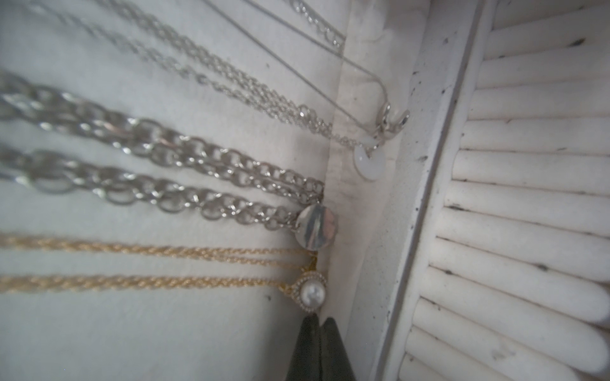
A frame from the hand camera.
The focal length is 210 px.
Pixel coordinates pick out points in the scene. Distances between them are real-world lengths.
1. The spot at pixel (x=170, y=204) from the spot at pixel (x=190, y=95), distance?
Approx. 1.2 inches
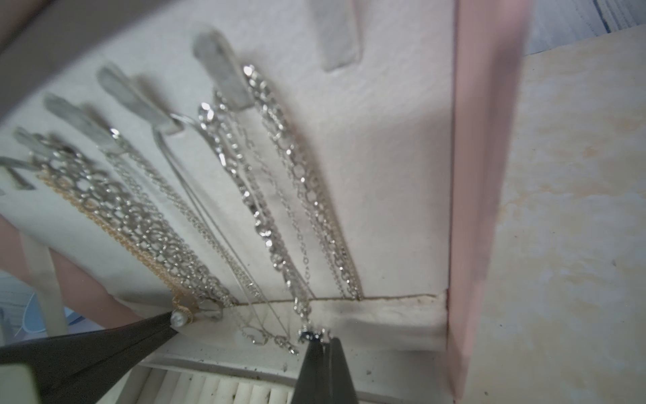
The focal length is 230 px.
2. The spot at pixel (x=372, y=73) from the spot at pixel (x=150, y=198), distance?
Approx. 3.5 inches
